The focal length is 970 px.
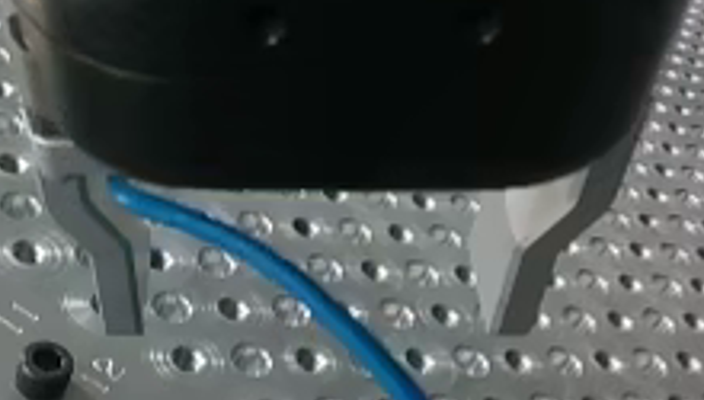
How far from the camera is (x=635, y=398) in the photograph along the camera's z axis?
0.795ft

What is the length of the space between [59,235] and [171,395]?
0.149ft

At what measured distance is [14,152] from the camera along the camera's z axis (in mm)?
216

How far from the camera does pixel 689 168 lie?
36.2 centimetres

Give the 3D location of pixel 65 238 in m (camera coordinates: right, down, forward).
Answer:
(-0.061, 0.008, 0.201)

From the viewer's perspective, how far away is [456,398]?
0.706 ft

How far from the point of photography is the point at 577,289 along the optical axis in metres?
0.269

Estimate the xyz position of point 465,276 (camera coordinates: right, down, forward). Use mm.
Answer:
(29, 20, 252)

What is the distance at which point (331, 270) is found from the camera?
0.231 m

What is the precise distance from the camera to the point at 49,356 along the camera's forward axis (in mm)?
171

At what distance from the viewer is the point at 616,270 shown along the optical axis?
0.285 meters

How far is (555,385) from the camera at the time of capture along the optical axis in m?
0.233

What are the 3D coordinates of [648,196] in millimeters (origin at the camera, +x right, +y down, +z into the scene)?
(95, -1, 330)

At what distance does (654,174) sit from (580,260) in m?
0.079
